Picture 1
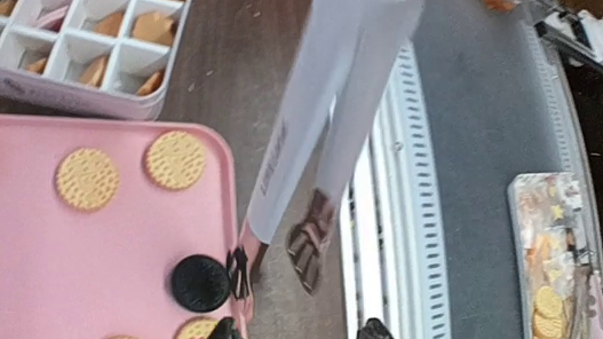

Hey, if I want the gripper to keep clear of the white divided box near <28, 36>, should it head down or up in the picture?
down
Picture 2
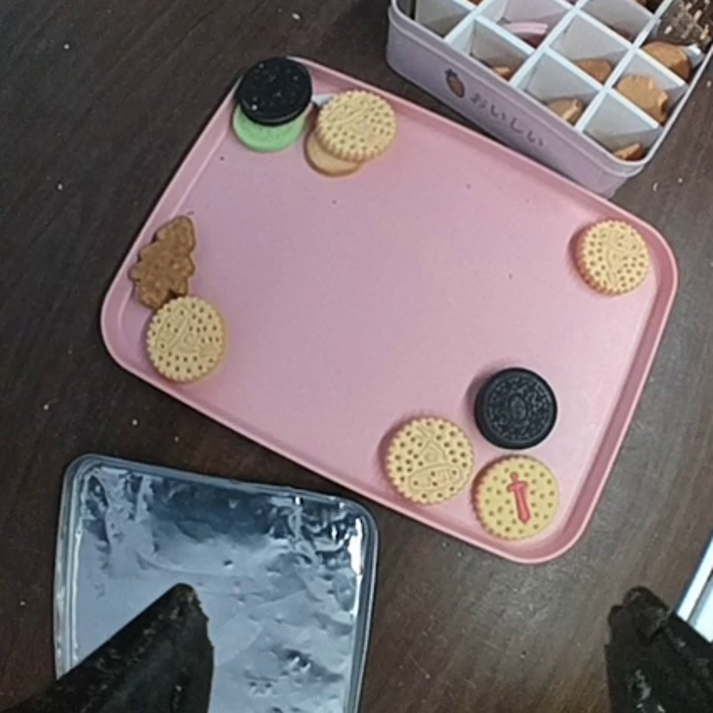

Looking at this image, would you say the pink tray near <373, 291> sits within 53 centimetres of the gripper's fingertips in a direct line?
Yep.
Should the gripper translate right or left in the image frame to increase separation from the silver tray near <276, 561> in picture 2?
right
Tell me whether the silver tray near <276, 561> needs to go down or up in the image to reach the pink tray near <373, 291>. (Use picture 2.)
up
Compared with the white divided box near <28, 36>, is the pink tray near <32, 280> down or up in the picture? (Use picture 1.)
down
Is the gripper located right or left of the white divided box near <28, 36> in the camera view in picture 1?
right
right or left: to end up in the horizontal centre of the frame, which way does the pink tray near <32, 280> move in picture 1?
right
